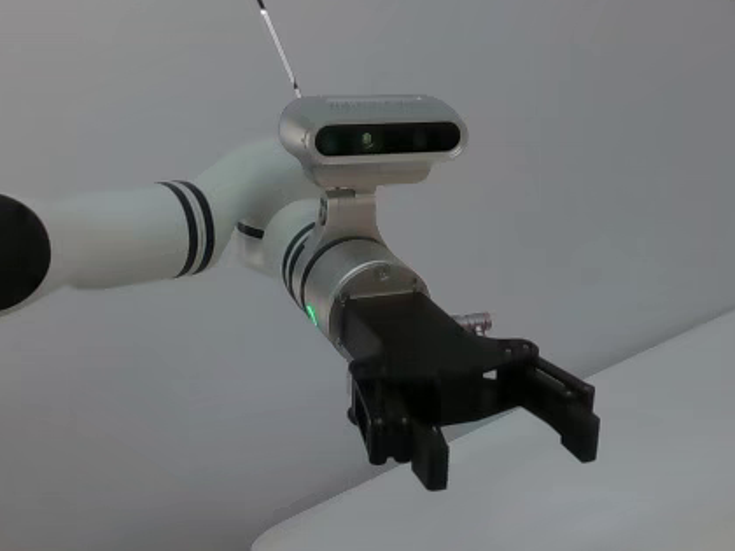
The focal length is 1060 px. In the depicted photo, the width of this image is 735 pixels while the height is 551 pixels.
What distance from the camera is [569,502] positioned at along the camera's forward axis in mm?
741

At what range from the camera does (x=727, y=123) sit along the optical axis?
0.983 m

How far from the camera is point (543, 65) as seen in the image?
3.127 ft

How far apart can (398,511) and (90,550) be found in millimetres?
283

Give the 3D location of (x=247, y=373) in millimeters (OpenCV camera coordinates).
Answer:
(-105, 86, 946)

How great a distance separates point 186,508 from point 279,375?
0.141 meters

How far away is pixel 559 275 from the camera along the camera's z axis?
3.223 ft

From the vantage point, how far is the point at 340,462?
3.178ft

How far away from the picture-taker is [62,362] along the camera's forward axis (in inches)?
36.30

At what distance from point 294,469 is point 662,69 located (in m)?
0.498

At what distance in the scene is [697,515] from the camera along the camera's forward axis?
2.134 feet

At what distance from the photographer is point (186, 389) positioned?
0.940 metres

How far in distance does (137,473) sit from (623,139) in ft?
1.740

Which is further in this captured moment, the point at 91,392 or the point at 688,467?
the point at 91,392

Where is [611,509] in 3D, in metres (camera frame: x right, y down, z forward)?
(0.162, 0.156, 0.703)

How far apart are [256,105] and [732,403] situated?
0.460 m

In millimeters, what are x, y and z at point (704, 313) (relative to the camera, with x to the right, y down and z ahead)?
(323, 37, 1006)

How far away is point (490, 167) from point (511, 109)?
0.183ft

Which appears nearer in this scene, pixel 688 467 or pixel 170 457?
pixel 688 467

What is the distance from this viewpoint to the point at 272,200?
0.657m
